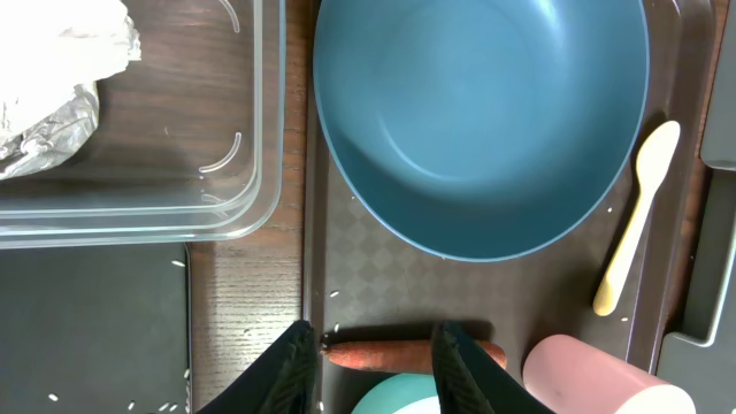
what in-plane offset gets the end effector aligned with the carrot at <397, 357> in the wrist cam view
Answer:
You point straight at the carrot at <397, 357> after moving 1.8cm right and 12.4cm down.
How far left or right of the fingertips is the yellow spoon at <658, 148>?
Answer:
Measured sideways from the fingers, the position of the yellow spoon at <658, 148> is 22.3cm right.
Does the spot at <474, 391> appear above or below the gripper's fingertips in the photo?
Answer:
In the photo, the spot at <474, 391> is below the gripper's fingertips.
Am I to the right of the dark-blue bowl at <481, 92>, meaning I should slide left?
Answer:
no
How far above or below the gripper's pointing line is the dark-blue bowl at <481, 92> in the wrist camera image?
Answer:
Aligning the fingers with the dark-blue bowl at <481, 92>, as seen in the wrist camera, takes a vertical move of 3.2cm up.
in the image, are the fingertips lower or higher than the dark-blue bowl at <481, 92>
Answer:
In the image, the fingertips appear lower than the dark-blue bowl at <481, 92>.
